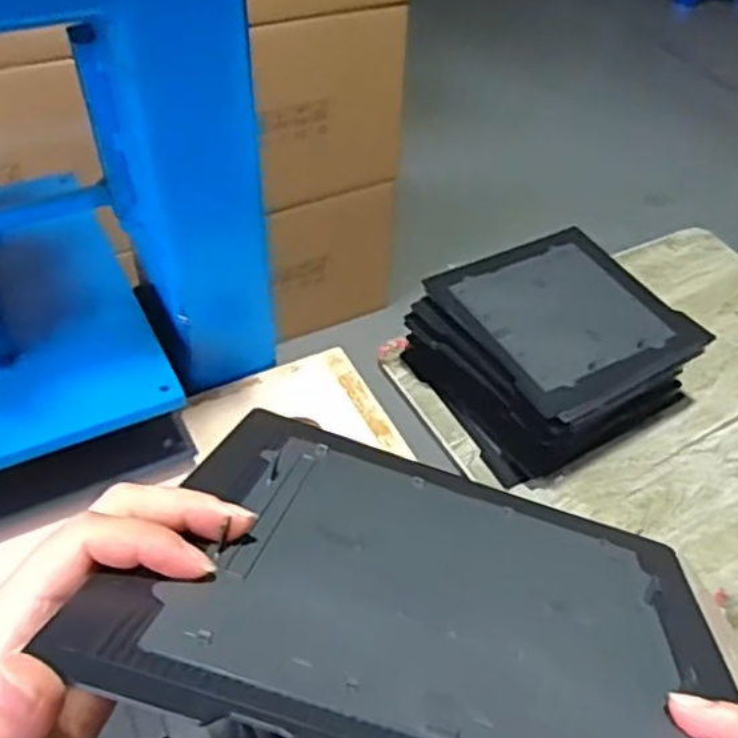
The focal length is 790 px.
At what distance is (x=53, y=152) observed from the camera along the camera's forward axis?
4.983 ft

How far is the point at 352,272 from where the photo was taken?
1787 mm

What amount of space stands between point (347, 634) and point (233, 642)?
41 millimetres

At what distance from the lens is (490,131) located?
2.629m

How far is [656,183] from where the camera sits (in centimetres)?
265.3

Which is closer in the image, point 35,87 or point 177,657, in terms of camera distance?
point 177,657

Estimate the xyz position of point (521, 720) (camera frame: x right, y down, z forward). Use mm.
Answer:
(49, 114, 246)

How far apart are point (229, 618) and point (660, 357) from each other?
2.195 ft

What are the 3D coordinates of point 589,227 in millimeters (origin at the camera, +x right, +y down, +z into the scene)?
(701, -448, 2495)

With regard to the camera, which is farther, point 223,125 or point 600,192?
point 600,192

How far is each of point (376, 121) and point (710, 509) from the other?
100.4 cm

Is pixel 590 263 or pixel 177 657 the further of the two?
pixel 590 263

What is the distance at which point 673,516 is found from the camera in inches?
32.27

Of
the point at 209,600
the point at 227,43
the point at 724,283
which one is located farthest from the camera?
the point at 724,283

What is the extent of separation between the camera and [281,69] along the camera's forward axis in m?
1.400

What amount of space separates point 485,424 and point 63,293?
0.454m

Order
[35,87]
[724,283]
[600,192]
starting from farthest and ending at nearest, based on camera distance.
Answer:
[600,192], [35,87], [724,283]

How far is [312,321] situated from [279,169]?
43.5 centimetres

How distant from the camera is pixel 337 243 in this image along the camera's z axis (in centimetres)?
174.3

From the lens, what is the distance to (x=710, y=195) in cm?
261.9

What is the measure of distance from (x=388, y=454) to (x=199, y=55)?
0.390 meters

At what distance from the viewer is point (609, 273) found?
2.997 feet

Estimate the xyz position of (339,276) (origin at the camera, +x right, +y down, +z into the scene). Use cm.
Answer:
(-6.5, -20.6, 178.8)
